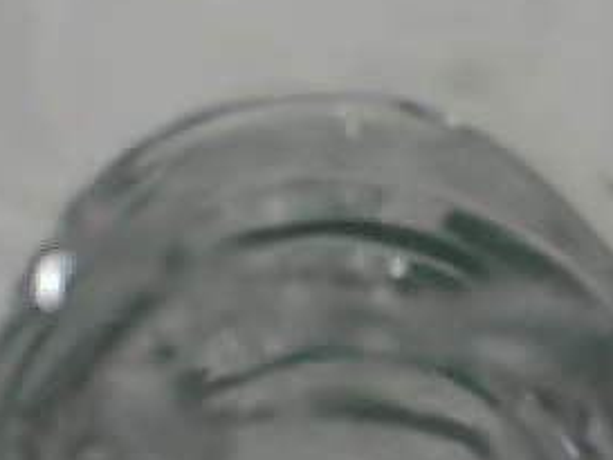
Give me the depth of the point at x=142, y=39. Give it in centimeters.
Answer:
Around 26.6 centimeters
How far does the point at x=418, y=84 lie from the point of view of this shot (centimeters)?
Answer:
Around 24.8 centimeters
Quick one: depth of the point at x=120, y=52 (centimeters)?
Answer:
Around 26.2 centimeters
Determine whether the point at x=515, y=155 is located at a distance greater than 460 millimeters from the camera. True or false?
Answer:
False
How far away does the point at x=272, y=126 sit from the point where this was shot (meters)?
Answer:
Around 0.238 meters
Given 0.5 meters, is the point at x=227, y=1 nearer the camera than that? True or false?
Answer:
True
